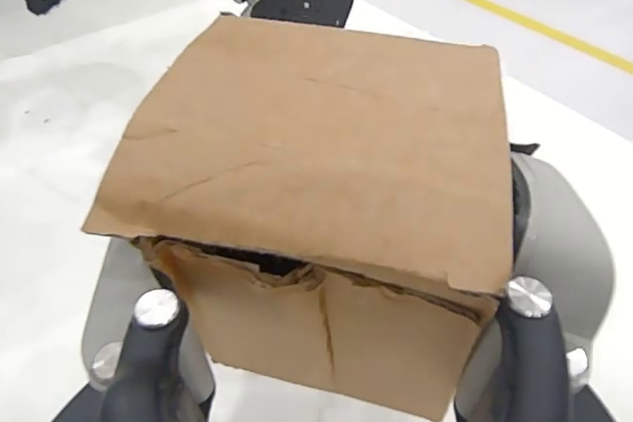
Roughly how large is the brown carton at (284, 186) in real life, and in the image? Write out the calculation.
Physical size ≈ 7.8 cm
Edges: (120, 142), (511, 248)
Size in pixels = √((511 - 120)² + (248 - 142)²) = 405 px
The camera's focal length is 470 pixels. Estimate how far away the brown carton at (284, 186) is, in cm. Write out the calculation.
Distance from the camera = focal length × physical size / size in pixels = 470 × 7.8 / 405 = 9.1 cm
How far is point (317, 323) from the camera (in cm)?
9.9
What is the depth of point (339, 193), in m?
0.086
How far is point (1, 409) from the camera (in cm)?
21.3
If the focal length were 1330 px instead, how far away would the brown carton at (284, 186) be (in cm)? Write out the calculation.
Distance from the camera = focal length × physical size / size in pixels = 1330 × 7.8 / 405 = 25.6 cm
